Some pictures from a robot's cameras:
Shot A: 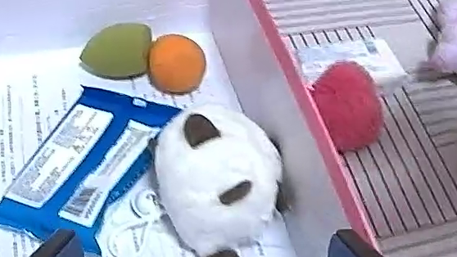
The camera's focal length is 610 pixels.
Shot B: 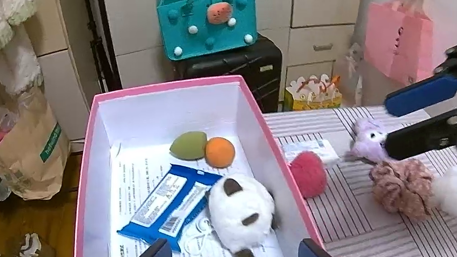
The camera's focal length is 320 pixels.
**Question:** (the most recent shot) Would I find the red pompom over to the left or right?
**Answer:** right

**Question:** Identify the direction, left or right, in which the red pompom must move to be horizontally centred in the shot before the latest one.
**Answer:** left

